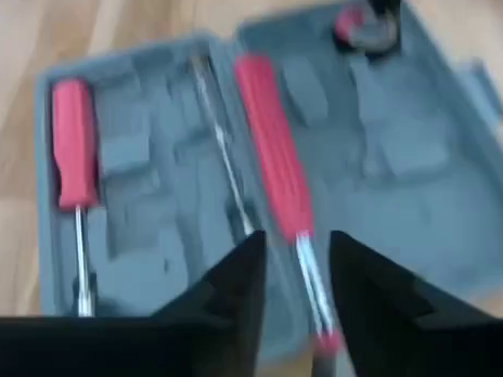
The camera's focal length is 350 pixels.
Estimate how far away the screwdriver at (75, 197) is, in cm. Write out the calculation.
True span: about 2.3 cm
Edge pixels: (58, 198), (95, 197)
Apparent span = sqrt((95 - 58)^2 + (198 - 197)^2) = 37 px
Depth = focal length * true span / apparent span = 350 * 2.3 / 37 = 21.8 cm
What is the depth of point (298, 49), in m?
0.253
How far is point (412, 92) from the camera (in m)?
0.237
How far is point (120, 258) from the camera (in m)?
0.188
